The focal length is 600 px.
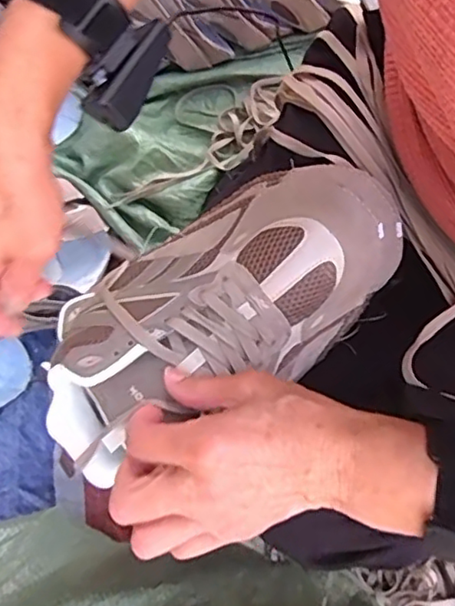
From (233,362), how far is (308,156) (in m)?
0.155

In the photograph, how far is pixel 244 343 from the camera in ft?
1.294

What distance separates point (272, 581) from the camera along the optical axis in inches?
20.64

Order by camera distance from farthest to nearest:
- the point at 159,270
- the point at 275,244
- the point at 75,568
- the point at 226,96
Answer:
the point at 226,96
the point at 75,568
the point at 159,270
the point at 275,244

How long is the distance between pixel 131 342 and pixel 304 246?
124 millimetres

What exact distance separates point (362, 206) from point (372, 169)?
0.130 ft

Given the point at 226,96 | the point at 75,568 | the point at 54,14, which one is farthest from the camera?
the point at 226,96

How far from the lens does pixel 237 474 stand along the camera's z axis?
32.7cm

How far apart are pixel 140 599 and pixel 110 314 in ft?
0.757

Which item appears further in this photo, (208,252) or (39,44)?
(208,252)

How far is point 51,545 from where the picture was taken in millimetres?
608

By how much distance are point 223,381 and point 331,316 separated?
0.090 metres

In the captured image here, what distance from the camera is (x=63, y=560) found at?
596 mm

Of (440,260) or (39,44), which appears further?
(440,260)

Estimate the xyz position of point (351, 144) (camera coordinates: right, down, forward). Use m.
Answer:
(0.088, -0.113, 0.414)

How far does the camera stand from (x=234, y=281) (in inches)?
15.52

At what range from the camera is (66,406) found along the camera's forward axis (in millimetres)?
438

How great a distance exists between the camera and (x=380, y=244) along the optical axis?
0.389 meters

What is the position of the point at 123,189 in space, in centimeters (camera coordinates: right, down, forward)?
(-13.0, -14.5, 76.3)

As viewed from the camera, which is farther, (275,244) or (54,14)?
(275,244)

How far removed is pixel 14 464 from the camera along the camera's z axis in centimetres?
80.8

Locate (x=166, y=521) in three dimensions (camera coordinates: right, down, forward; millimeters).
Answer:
(-31, 112, 340)

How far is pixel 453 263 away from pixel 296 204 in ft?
0.392
